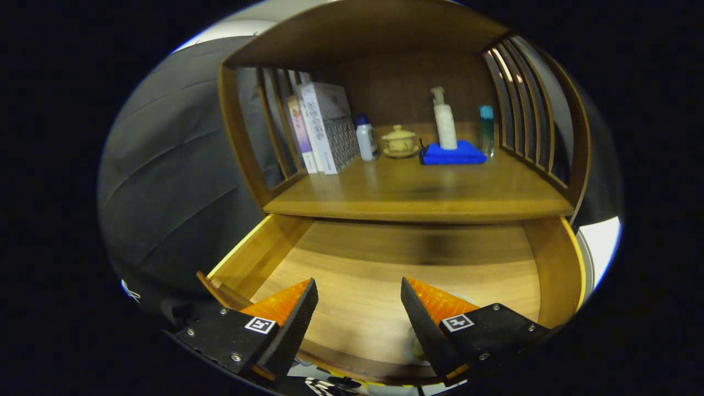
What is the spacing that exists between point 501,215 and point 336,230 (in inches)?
12.51

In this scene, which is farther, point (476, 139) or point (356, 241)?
point (476, 139)

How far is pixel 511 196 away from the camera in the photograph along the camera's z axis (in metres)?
0.189

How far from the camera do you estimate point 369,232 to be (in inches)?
14.36

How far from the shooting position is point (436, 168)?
32.2 centimetres

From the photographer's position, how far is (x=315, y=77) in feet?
1.382

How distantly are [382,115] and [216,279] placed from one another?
58.2 centimetres

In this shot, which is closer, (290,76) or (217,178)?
(290,76)

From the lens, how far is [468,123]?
0.382 metres

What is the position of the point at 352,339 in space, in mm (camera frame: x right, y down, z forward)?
(-7, 200, 170)

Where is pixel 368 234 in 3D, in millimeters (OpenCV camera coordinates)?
(23, 67, 362)

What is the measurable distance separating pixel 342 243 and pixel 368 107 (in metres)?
0.430

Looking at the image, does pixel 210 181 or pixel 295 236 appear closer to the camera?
pixel 295 236

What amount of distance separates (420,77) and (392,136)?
0.239 meters

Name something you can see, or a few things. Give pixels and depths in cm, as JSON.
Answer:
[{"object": "countertop", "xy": [418, 190], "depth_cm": 26.0}, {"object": "slim teal bottle", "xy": [487, 129], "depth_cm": 30.5}, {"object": "lidded ceramic cup", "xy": [400, 141], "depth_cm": 37.7}, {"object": "blue folded cloth", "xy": [454, 154], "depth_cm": 32.4}, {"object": "white pump bottle", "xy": [444, 121], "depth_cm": 34.4}, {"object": "small white bottle", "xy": [366, 140], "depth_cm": 39.4}]

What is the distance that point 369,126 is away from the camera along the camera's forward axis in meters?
0.385

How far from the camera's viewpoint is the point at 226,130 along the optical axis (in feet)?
0.734

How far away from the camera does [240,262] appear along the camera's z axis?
0.246m
